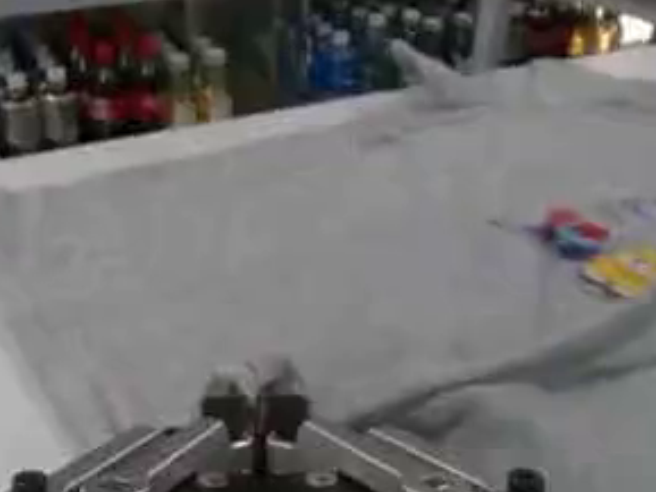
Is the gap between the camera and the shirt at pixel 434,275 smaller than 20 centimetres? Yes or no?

no

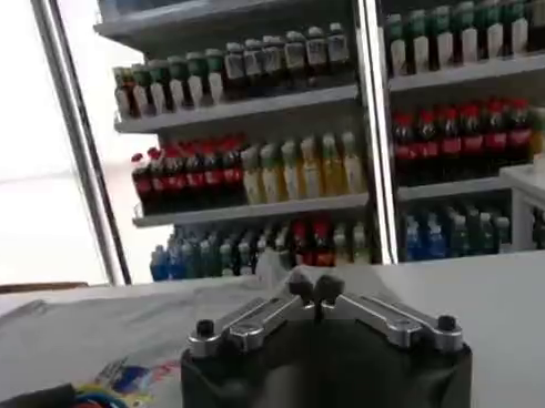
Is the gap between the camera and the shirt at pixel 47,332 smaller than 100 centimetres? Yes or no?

yes

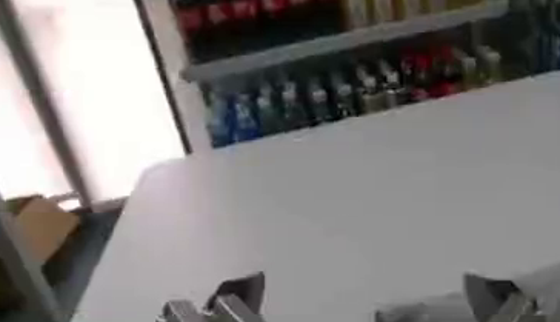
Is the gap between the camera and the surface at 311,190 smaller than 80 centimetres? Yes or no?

yes

